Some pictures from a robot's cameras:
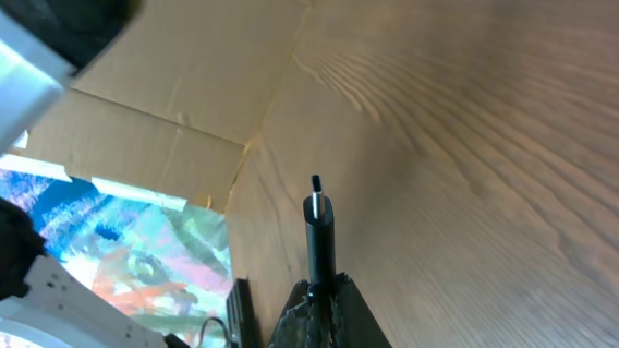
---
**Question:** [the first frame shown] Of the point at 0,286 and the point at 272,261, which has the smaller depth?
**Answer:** the point at 0,286

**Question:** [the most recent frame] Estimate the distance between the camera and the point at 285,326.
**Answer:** ~7.1 cm

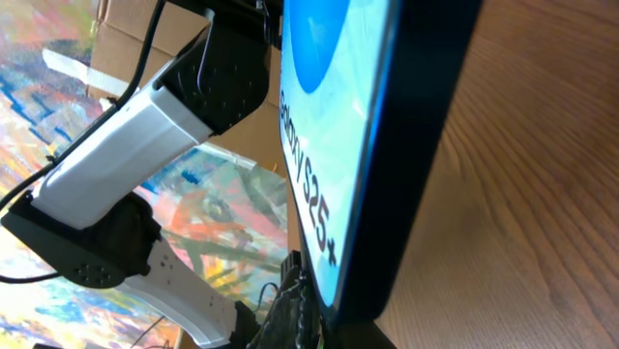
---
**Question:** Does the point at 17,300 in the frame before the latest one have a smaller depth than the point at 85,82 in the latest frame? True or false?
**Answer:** true

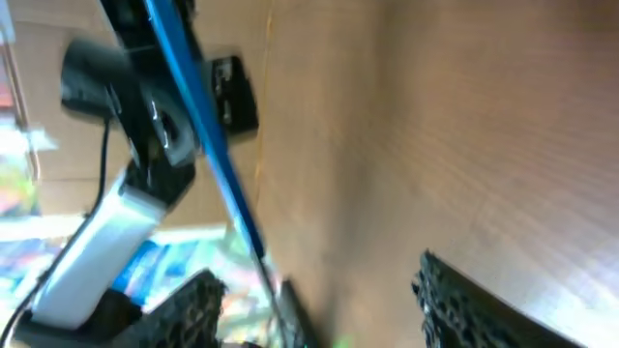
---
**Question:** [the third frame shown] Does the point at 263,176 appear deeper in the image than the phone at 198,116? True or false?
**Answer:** true

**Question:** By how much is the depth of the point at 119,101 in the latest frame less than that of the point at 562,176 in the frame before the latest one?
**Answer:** 6.2 cm

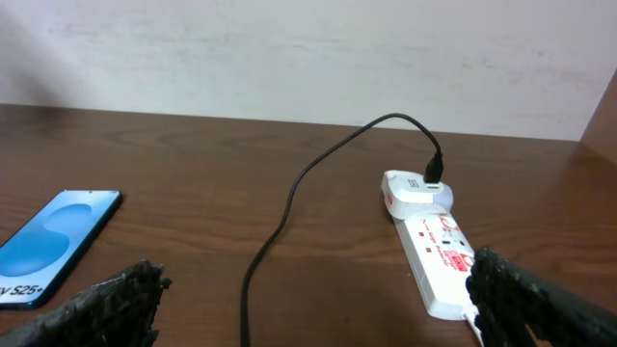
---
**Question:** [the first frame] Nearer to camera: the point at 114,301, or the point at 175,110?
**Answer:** the point at 175,110

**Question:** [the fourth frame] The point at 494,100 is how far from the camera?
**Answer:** ~60.0 cm

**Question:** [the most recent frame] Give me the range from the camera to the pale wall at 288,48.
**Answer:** ~55.3 cm

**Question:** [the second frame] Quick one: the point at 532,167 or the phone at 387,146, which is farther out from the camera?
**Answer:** the point at 532,167

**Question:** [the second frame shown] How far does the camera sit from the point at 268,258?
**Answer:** ~131.3 cm

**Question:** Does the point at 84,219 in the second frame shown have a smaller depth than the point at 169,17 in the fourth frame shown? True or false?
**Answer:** true

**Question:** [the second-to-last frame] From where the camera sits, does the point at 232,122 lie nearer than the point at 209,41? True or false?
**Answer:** true

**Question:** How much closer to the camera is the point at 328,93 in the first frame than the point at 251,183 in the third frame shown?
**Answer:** 45.4 cm

